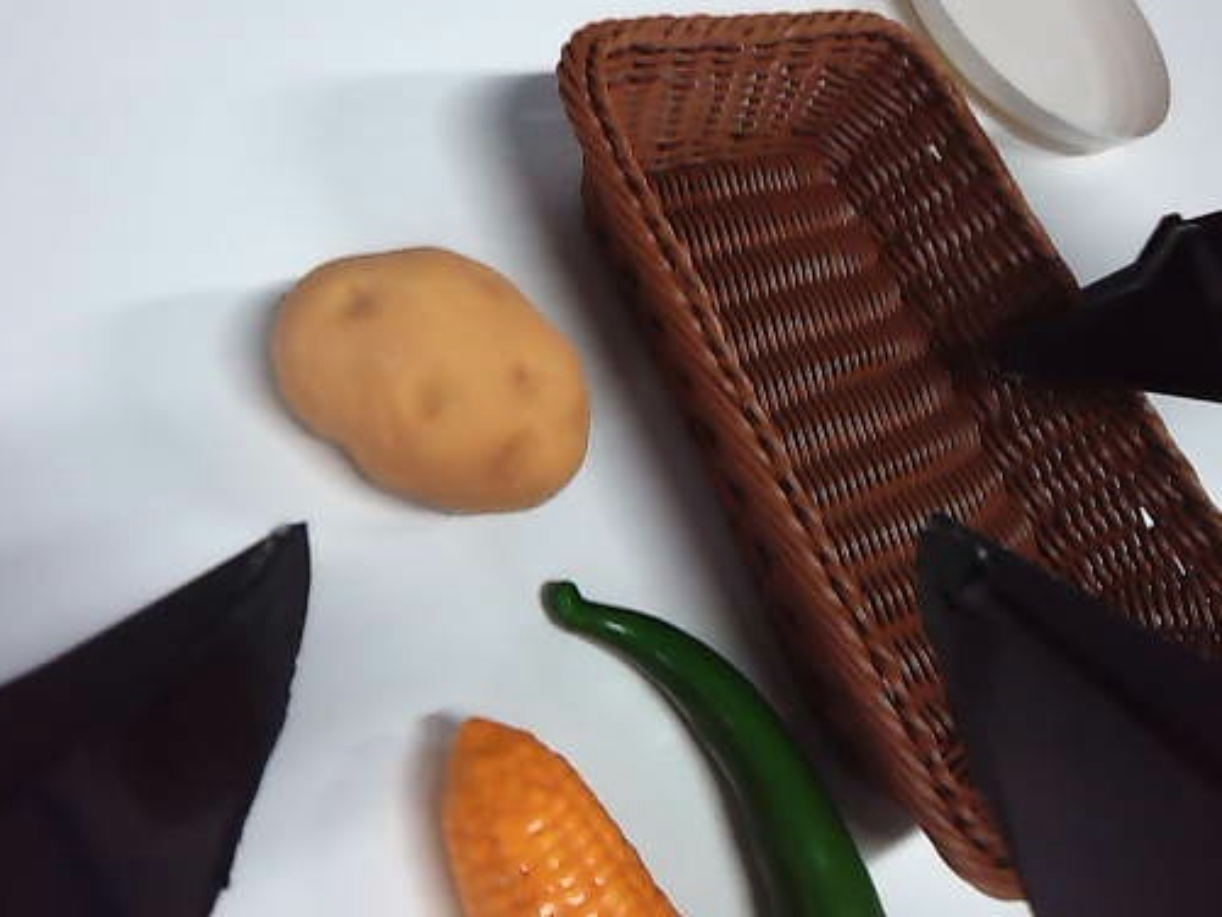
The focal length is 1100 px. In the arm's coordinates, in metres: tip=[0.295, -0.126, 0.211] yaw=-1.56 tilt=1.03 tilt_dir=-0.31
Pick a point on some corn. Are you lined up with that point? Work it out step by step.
Corn: pixel (535, 845)
Going straight down, the gripper lands at: (264, 831)
Error right in the picture ≈ 0.055 m
Error up in the picture ≈ -0.005 m
Picture right, in the arm's axes = (cos(yaw), sin(yaw)) = (cos(-1.56), sin(-1.56)) = (0.011, -1.000)
Picture up, in the arm's axes = (-sin(yaw), cos(yaw)) = (1.000, 0.011)
Move = error right × picture right + error up × picture up = 0.055 × (0.011, -1.000) + (-0.005) × (1.000, 0.011) = (-0.004, -0.055) m
Target = tip + move = (0.295, -0.126) + (-0.004, -0.055) = (0.291, -0.181) m
Length of the move = √((-0.004)² + (-0.055)²) = 0.055 m
Lined up (within 0.02 m)? 0.055 ≥ 0.02, so no
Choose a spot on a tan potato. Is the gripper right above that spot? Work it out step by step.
Tan potato: pixel (415, 357)
Going straight down, the gripper lands at: (264, 831)
Error right in the picture ≈ 0.007 m
Error up in the picture ≈ 0.107 m
Picture right, in the arm's axes = (cos(yaw), sin(yaw)) = (cos(-1.56), sin(-1.56)) = (0.011, -1.000)
Picture up, in the arm's axes = (-sin(yaw), cos(yaw)) = (1.000, 0.011)
Move = error right × picture right + error up × picture up = 0.007 × (0.011, -1.000) + 0.107 × (1.000, 0.011) = (0.107, -0.006) m
Target = tip + move = (0.295, -0.126) + (0.107, -0.006) = (0.402, -0.132) m
Length of the move = √(0.107² + (-0.006)²) = 0.107 m
Lined up (within 0.02 m)? 0.107 ≥ 0.02, so no
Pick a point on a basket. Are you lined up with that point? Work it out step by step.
Basket: pixel (828, 247)
Going straight down, the gripper lands at: (264, 831)
Error right in the picture ≈ 0.182 m
Error up in the picture ≈ 0.230 m
Picture right, in the arm's axes = (cos(yaw), sin(yaw)) = (cos(-1.56), sin(-1.56)) = (0.011, -1.000)
Picture up, in the arm's axes = (-sin(yaw), cos(yaw)) = (1.000, 0.011)
Move = error right × picture right + error up × picture up = 0.182 × (0.011, -1.000) + 0.230 × (1.000, 0.011) = (0.232, -0.179) m
Target = tip + move = (0.295, -0.126) + (0.232, -0.179) = (0.527, -0.305) m
Length of the move = √(0.232² + (-0.179)²) = 0.293 m
Lined up (within 0.02 m)? 0.293 ≥ 0.02, so no
